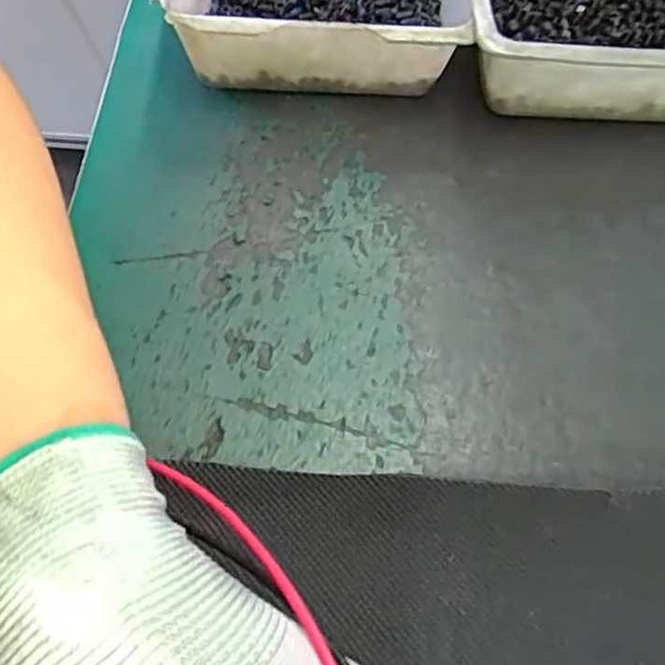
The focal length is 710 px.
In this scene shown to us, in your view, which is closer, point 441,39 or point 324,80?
point 441,39

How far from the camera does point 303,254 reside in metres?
0.292

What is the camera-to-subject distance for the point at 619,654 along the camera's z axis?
238 millimetres

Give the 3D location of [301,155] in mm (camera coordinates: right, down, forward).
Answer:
(-14, -79, 309)

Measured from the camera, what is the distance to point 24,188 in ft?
0.765

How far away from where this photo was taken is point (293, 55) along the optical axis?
295mm

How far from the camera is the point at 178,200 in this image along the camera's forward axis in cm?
30.0

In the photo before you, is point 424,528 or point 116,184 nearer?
point 424,528

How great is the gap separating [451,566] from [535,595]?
0.027 metres

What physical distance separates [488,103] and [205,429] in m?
0.185

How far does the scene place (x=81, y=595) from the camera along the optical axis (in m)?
0.159

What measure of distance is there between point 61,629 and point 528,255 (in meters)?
0.211

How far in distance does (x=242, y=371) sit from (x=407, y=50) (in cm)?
14.9

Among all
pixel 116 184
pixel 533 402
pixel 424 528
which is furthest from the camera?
pixel 116 184

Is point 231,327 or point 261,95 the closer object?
point 231,327

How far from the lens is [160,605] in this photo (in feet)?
0.531

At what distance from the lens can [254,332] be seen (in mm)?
278

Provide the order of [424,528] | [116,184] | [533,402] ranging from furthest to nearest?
[116,184]
[533,402]
[424,528]

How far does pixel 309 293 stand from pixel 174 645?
0.502 ft

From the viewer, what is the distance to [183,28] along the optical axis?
0.907 ft

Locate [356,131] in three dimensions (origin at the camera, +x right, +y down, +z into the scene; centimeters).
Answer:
(1.1, -9.2, 31.7)

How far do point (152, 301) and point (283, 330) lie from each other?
54mm

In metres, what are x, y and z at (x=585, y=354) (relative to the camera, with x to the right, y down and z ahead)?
(0.094, 0.007, 0.276)
